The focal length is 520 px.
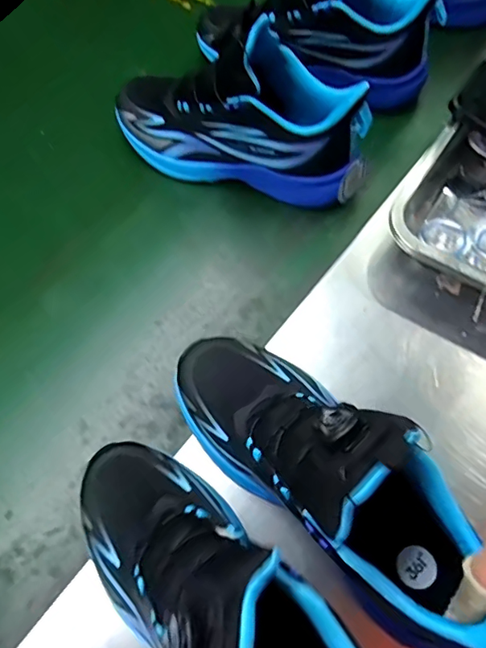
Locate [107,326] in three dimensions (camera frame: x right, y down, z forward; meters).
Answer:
(-0.134, 0.003, 0.512)

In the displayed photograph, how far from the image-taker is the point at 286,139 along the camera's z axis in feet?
1.640

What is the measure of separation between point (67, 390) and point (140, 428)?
8.1 cm

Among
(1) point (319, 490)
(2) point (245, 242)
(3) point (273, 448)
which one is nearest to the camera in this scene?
(1) point (319, 490)

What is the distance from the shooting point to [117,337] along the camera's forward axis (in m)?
0.505

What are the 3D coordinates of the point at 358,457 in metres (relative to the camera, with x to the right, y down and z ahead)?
(0.059, 0.068, 0.263)

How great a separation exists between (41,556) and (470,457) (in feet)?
1.168

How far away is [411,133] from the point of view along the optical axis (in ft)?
2.050

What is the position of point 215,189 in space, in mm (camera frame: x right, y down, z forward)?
(-31, -149, 573)

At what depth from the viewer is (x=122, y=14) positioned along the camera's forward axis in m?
0.786

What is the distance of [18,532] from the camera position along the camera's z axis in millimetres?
427

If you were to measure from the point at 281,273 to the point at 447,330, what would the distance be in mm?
166

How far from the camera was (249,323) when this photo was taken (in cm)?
50.0

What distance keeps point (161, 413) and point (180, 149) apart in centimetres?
28.5

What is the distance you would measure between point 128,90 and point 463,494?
52.3 centimetres

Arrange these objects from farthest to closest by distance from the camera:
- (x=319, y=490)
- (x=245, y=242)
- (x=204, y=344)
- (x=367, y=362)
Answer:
(x=245, y=242) > (x=367, y=362) > (x=204, y=344) > (x=319, y=490)

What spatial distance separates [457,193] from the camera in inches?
21.48

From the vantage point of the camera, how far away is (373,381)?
45.0cm

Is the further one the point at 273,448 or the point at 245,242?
the point at 245,242

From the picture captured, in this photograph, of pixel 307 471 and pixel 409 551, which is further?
pixel 409 551

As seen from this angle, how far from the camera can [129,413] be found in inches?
18.35

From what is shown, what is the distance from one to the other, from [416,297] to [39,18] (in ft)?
2.433
